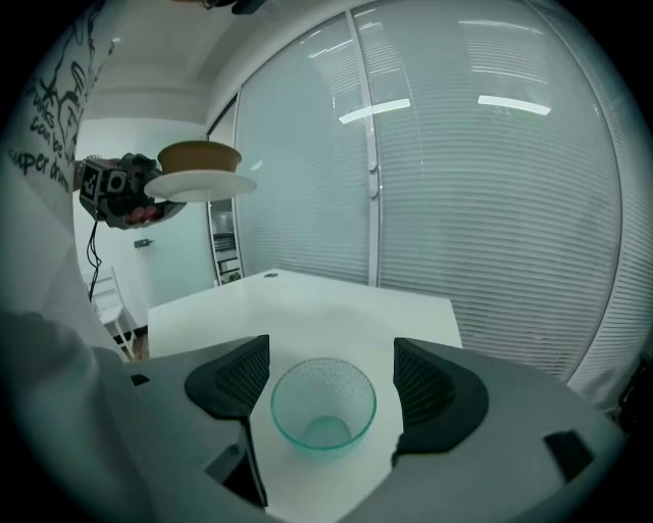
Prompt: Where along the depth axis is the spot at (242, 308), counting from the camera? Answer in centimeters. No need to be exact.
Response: 40 cm

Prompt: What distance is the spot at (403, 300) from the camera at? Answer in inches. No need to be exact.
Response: 16 in

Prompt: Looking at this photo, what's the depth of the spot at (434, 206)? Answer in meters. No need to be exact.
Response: 0.45 m

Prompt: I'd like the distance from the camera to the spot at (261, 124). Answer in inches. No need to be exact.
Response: 32 in

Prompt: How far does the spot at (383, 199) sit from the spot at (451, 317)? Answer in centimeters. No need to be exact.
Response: 45 cm

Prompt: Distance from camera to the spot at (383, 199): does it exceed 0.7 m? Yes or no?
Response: no

